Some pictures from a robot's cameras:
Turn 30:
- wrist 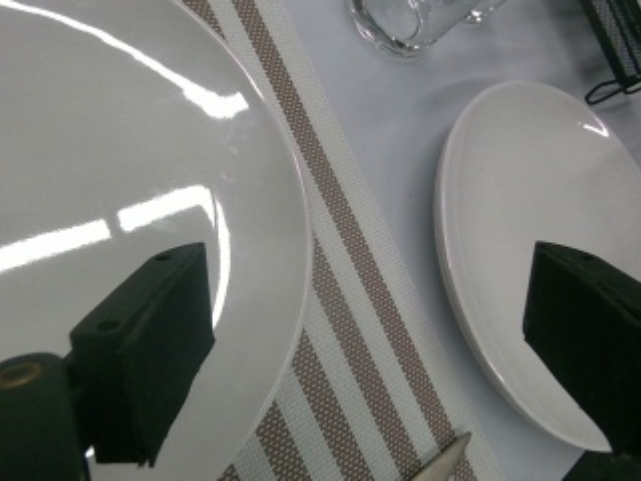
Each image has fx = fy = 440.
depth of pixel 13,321 Its depth is about 13.0 cm.
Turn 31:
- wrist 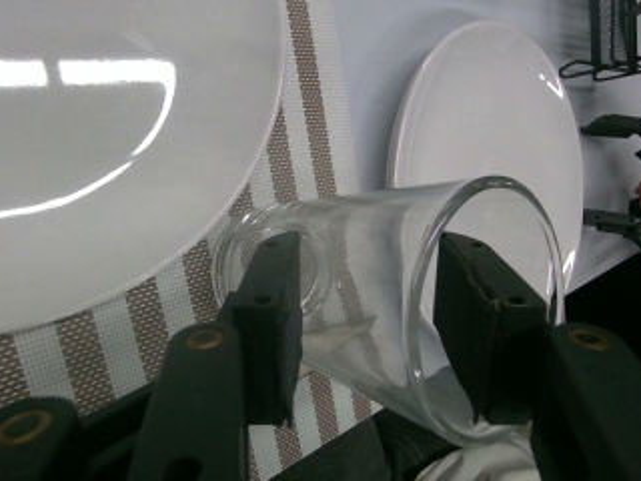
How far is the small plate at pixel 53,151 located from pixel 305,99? Roughly 10.6 cm in a straight line.
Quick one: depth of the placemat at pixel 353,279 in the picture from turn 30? 19.1 cm or so.
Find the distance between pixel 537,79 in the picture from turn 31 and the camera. Approximately 28.9 cm.
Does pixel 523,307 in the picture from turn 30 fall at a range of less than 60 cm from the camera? yes
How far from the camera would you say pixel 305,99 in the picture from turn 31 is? That's 20.0 cm.
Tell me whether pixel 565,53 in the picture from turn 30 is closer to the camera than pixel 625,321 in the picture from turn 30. no
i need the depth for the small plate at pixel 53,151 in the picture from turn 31 About 13.8 cm from the camera.
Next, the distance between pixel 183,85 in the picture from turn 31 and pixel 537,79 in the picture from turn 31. Straight line: 24.1 cm.
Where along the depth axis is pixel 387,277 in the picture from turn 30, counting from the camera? It's about 20.0 cm away.
